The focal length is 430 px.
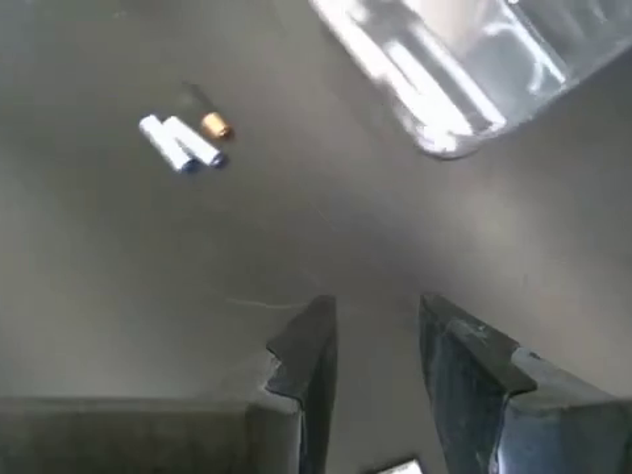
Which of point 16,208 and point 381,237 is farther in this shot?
point 16,208

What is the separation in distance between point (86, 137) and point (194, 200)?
0.307ft

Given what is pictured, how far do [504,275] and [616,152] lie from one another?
0.094 metres

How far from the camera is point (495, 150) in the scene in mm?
248

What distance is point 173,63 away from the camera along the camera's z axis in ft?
0.957

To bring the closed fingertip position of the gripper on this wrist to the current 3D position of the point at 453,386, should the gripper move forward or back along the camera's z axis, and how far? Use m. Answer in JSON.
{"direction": "back", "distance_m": 0.030}

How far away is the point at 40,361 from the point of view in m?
0.310

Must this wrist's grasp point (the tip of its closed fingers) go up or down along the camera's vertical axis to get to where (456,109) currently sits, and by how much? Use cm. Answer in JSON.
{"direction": "up", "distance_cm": 9.6}

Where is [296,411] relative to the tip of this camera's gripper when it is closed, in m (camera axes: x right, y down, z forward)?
(-0.017, 0.003, -0.053)

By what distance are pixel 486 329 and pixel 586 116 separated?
216mm

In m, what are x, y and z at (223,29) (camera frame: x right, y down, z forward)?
(-0.061, -0.137, 0.285)

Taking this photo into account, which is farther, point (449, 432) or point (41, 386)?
point (41, 386)

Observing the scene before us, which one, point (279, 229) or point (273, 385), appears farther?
point (279, 229)

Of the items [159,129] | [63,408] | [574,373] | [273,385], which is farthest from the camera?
[159,129]

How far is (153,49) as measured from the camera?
0.295 m

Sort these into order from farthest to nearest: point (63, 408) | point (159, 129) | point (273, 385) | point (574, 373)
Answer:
point (159, 129)
point (574, 373)
point (273, 385)
point (63, 408)

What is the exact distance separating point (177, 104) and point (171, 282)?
12.0cm

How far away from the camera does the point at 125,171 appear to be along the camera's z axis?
29.8 centimetres

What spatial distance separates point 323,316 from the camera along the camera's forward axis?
9.0cm

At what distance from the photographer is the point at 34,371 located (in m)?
0.311

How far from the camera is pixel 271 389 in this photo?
61mm

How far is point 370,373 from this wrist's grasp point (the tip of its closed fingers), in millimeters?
168

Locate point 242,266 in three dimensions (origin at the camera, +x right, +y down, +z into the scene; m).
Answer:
(-0.047, 0.019, 0.280)

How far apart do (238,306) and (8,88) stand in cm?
23.5

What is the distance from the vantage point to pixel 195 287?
286 millimetres

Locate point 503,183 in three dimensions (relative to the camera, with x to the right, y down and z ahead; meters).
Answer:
(0.111, -0.031, 0.247)

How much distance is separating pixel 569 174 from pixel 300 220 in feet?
0.529
